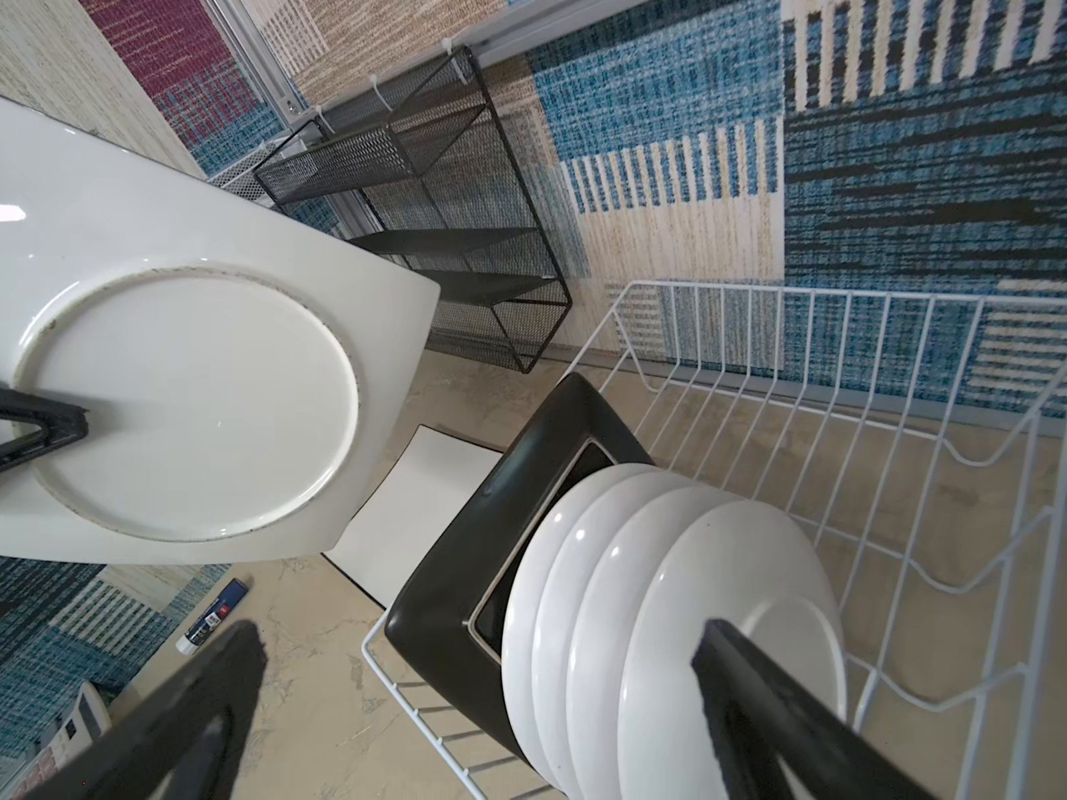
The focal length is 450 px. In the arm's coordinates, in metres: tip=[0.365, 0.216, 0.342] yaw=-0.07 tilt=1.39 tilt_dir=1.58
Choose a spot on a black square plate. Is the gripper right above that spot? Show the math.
Black square plate: pixel (471, 554)
Going straight down, the gripper lands: below the picture
Error right in the picture ≈ -0.055 m
Error up in the picture ≈ 0.108 m
Picture right, in the arm's axes = (cos(yaw), sin(yaw)) = (cos(-0.07), sin(-0.07)) = (0.998, -0.070)
Picture up, in the arm's axes = (-sin(yaw), cos(yaw)) = (0.070, 0.998)
Move = error right × picture right + error up × picture up = -0.055 × (0.998, -0.070) + 0.108 × (0.070, 0.998) = (-0.047, 0.112) m
Goal = tip + move = (0.365, 0.216) + (-0.047, 0.112) = (0.318, 0.328) m
Distance to move = √((-0.047)² + 0.112²) = 0.121 m
Lined up (within 0.02 m)? 0.121 ≥ 0.02, so no
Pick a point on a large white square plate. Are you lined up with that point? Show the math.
Large white square plate: pixel (195, 387)
Going straight down, the gripper lands: below the picture
Error right in the picture ≈ -0.145 m
Error up in the picture ≈ 0.139 m
Picture right, in the arm's axes = (cos(yaw), sin(yaw)) = (cos(-0.07), sin(-0.07)) = (0.998, -0.070)
Picture up, in the arm's axes = (-sin(yaw), cos(yaw)) = (0.070, 0.998)
Move = error right × picture right + error up × picture up = -0.145 × (0.998, -0.070) + 0.139 × (0.070, 0.998) = (-0.135, 0.149) m
Goal = tip + move = (0.365, 0.216) + (-0.135, 0.149) = (0.230, 0.365) m
Distance to move = √((-0.135)² + 0.149²) = 0.201 m
Lined up (within 0.02 m)? 0.201 ≥ 0.02, so no
